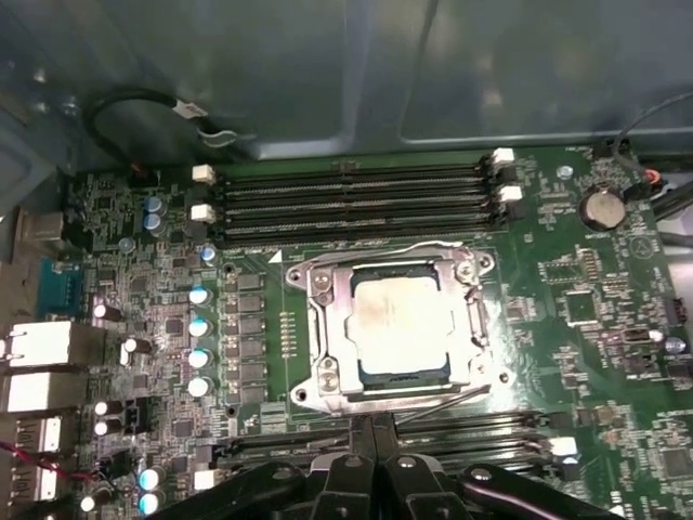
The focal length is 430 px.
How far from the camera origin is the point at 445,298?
20.7 centimetres

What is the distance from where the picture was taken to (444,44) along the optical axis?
16.1cm

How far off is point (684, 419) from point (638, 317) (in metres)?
0.05

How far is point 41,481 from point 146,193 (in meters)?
0.14

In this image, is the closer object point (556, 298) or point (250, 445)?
point (250, 445)

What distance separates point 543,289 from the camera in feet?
0.71

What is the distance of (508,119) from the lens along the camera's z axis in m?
0.21

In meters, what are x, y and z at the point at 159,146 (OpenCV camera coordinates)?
(-0.091, -0.059, 0.210)

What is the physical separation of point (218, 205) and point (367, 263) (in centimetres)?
7.9

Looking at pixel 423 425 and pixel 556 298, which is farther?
pixel 556 298

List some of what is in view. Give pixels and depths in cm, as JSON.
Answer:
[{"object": "green motherboard", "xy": [584, 326], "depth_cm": 21.3}, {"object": "cpu", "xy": [403, 328], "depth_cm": 20.2}, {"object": "round coin battery", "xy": [602, 207], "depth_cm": 22.3}, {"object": "metal socket bracket", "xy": [324, 326], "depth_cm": 20.4}]

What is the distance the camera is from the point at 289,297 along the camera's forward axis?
21.2 centimetres

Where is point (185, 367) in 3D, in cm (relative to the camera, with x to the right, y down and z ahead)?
(-7.5, 4.8, 20.2)

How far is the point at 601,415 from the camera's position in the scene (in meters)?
0.20

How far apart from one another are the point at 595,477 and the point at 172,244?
23.1 centimetres

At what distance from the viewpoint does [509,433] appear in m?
0.20

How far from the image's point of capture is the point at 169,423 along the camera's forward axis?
0.642 ft
